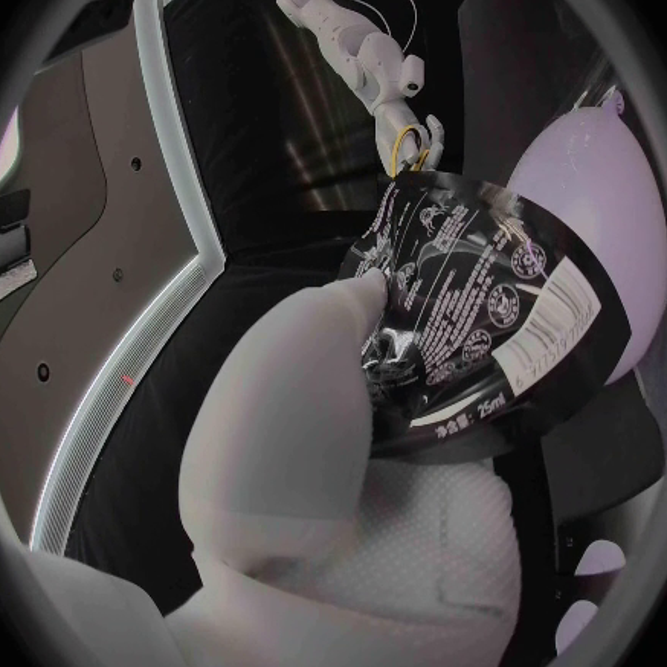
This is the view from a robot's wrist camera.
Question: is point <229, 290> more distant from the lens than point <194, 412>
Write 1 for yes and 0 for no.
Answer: 1

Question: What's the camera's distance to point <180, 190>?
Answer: I'd say 1025 millimetres.

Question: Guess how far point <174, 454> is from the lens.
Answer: Depth: 634 millimetres.

